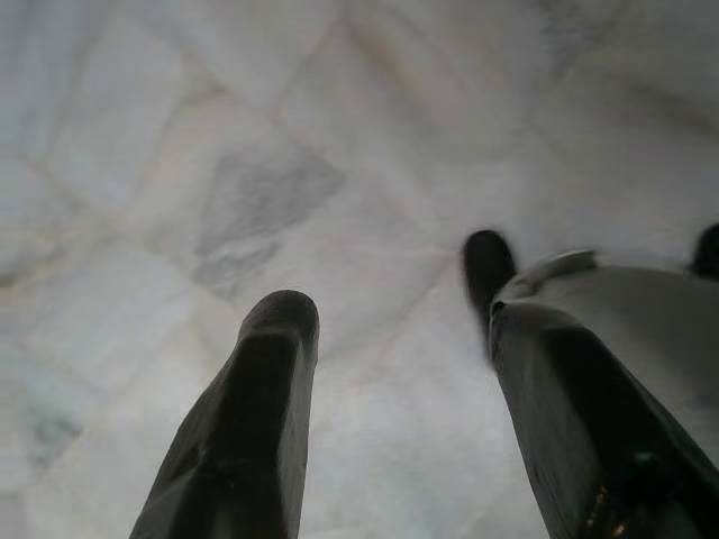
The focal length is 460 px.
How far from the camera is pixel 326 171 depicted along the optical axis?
2.017 feet

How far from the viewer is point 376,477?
651 millimetres

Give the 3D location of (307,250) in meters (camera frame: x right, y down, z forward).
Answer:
(-0.077, -0.023, 0.631)

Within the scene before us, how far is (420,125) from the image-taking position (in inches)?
23.28

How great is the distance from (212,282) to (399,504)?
0.421 metres

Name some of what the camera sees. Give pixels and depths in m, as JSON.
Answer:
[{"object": "floor", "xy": [282, 135], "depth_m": 0.615}]

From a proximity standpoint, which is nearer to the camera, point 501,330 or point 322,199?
point 501,330

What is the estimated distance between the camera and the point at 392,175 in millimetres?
605

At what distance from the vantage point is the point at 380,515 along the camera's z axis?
657 millimetres

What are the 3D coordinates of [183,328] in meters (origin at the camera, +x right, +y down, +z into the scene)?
(-0.265, 0.090, 0.667)

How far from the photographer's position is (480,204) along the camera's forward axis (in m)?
0.596

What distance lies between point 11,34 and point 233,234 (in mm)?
549

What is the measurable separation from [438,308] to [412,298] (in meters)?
0.038

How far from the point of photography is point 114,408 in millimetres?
697

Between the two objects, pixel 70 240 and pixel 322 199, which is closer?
pixel 322 199

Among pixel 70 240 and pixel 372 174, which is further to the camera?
pixel 70 240

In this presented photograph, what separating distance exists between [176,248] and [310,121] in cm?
26.5

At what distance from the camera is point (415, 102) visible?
58.9 cm
